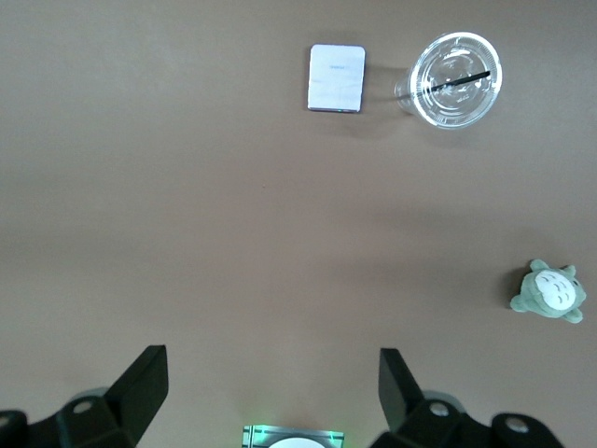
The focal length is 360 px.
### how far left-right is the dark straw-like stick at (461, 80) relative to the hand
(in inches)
right: 7.1

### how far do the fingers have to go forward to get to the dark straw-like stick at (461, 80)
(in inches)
9.2

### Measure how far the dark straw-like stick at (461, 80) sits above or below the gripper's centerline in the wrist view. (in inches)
up: 7.3

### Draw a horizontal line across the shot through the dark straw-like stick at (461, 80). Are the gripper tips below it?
yes

